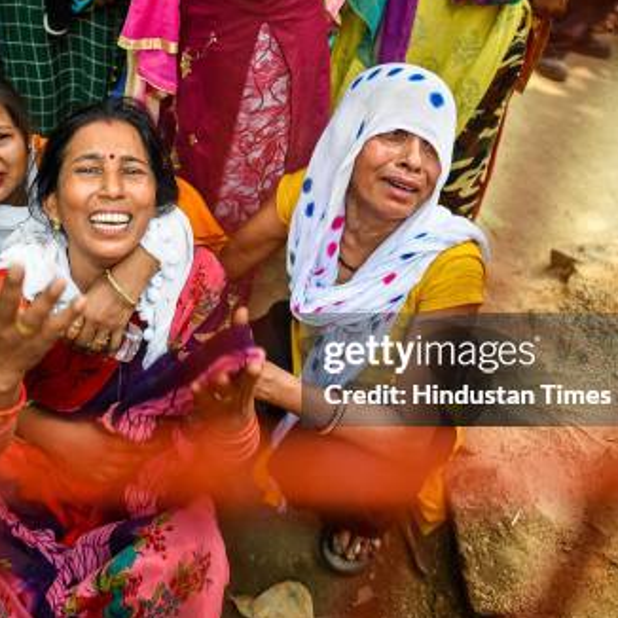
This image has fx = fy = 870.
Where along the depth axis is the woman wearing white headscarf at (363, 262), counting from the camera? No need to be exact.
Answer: 1.8 meters
